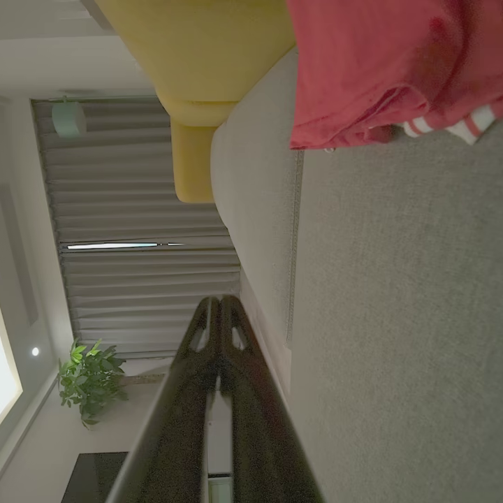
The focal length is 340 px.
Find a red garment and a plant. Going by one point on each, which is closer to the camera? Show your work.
Red garment: pixel (409, 61), depth ≈ 12.5 cm
Plant: pixel (90, 376), depth ≈ 327.8 cm
Compare the depths: 12.5 < 327.8
Closer to the camera: red garment
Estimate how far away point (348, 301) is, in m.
0.250
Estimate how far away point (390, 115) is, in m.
0.153
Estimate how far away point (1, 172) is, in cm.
316.7
